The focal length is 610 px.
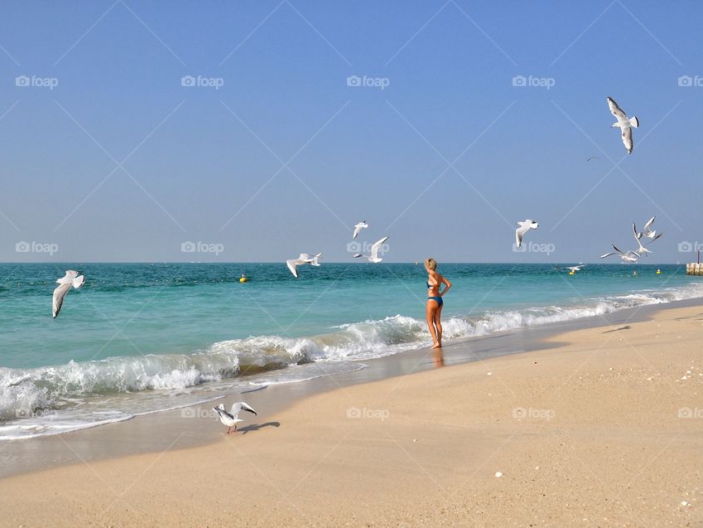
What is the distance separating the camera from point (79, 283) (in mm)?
10566

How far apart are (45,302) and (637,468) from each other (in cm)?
2347

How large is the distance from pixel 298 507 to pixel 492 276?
217 feet

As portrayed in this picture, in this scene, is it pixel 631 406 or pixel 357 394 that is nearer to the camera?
pixel 631 406

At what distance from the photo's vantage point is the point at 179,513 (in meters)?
4.76

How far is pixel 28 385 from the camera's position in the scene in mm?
9894

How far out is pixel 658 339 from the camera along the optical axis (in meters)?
12.8

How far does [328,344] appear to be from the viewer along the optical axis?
51.3 ft

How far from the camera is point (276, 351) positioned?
14227 millimetres

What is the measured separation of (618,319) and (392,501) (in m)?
18.1

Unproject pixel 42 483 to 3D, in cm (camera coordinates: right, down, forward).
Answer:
(-282, 200, 556)

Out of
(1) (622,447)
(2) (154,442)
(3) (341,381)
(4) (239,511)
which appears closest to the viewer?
(4) (239,511)

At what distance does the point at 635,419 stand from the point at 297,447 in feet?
12.0

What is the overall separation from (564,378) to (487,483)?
436 cm

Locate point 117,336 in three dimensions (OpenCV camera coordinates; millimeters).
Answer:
(-6079, 1901, 15871)

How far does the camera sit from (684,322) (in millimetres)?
16619

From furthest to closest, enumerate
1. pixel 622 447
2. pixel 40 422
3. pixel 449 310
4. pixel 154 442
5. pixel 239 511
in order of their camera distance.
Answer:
1. pixel 449 310
2. pixel 40 422
3. pixel 154 442
4. pixel 622 447
5. pixel 239 511

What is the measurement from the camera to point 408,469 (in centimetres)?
545

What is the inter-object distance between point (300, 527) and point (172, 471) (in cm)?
193

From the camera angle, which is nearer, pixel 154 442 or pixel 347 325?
pixel 154 442

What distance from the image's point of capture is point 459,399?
8124 mm

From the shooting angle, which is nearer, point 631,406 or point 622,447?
point 622,447

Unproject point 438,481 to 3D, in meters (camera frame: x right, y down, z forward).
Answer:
(0.73, 1.82, 5.09)
